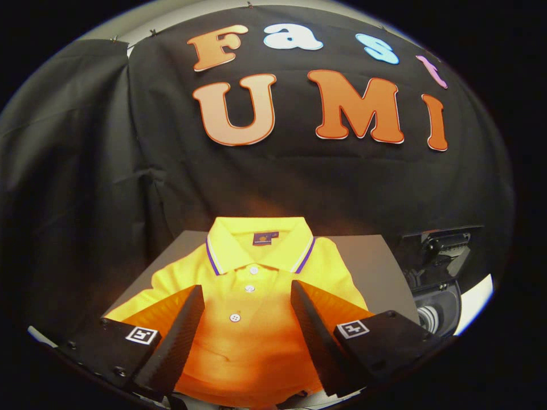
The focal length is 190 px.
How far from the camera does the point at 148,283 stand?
20.3 cm

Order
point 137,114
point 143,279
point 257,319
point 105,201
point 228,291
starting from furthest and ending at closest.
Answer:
point 137,114 > point 105,201 > point 143,279 > point 228,291 > point 257,319

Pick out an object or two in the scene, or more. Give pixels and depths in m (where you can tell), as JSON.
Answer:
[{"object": "yellow polo shirt", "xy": [245, 273], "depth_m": 0.215}, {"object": "small square marker", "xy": [142, 335], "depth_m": 0.049}, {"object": "black cloth wall", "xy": [63, 171]}, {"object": "grey table", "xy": [365, 256], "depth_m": 0.278}]

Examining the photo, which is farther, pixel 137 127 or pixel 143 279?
pixel 137 127

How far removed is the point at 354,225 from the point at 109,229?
3.412 ft

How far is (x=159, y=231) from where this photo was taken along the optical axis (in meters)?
0.785

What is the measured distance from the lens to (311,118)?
61.5cm

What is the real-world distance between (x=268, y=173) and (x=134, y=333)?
0.725m

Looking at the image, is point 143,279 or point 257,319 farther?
point 143,279

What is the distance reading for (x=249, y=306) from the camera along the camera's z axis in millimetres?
164

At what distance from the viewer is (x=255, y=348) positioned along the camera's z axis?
11.2 centimetres

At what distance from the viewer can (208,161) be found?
75.0 cm

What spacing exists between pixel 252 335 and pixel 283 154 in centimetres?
67.2

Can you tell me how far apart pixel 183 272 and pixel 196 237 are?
0.152m

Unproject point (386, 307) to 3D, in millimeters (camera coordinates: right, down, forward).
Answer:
(156, 146, 173)

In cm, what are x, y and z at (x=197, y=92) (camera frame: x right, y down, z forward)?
(-29.3, -55.5, 60.4)

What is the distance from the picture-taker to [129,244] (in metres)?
0.606

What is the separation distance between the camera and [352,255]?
0.286 meters
